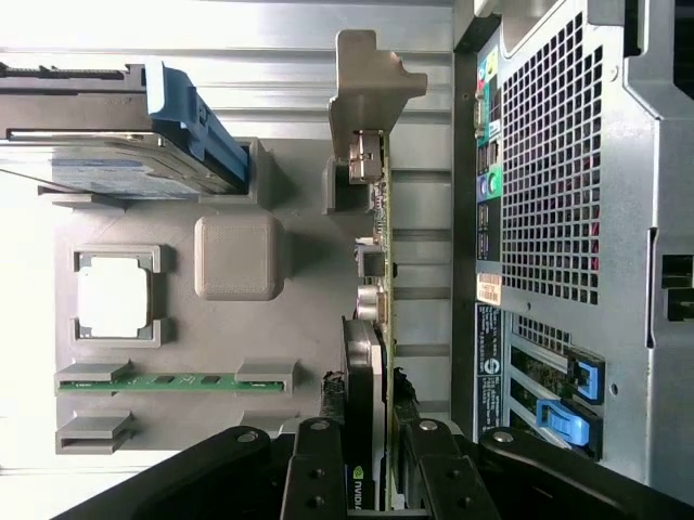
What's the length of the vector from the spot at [626, 491] to the upright gpu located at [378, 270], in millimeters? Just about 93 mm.
What is the distance between the spot at [207, 470] and the spot at [401, 247], measured point to point, in millimeters? Estimated: 224 mm.
Length of the straight line joining the spot at [655, 399] and the spot at [301, 477], in millimeters? My estimate is 110 mm.
Determine the distance from the spot at [316, 250] to the spot at [382, 37]. Report lengths in millimeters. Just about 151 mm.
